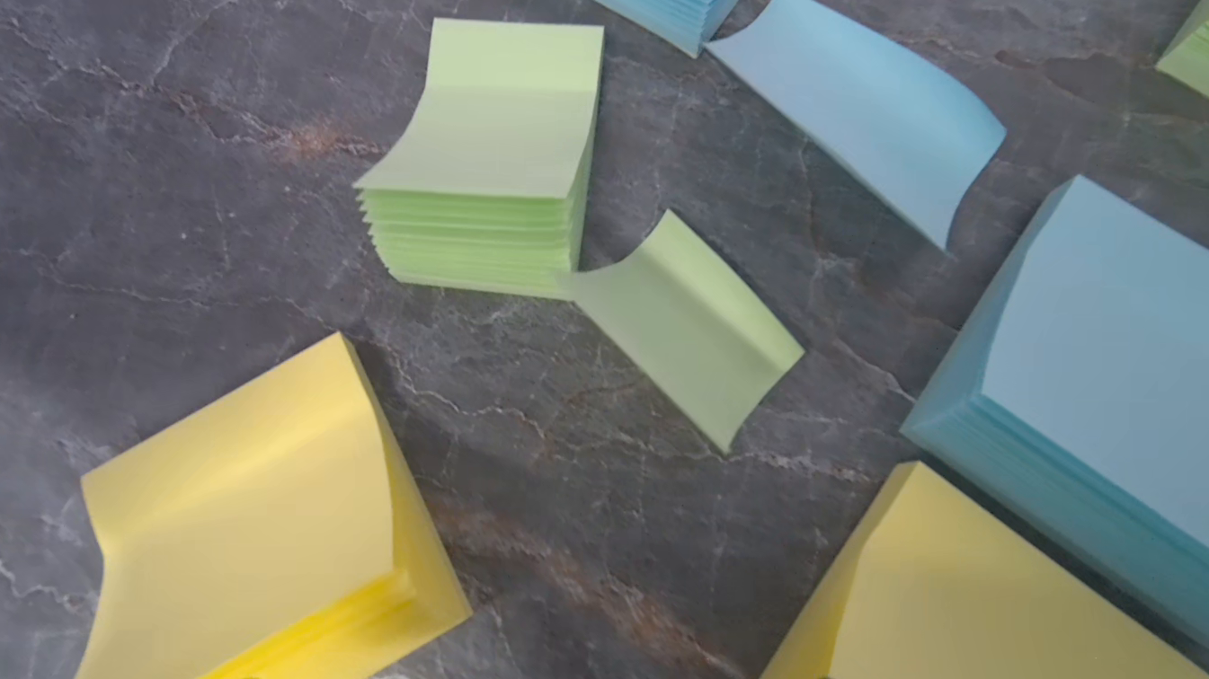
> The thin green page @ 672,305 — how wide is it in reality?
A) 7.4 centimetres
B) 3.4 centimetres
B
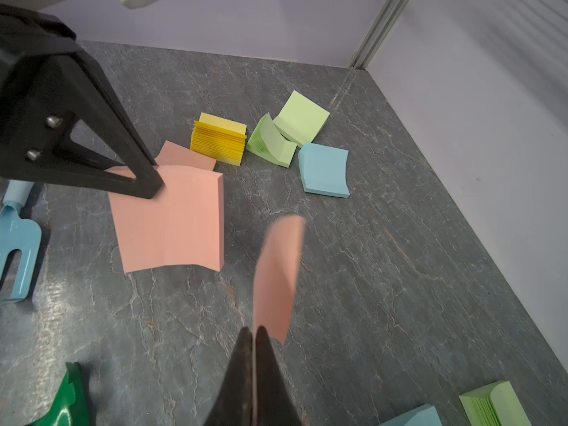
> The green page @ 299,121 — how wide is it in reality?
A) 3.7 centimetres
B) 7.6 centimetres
B
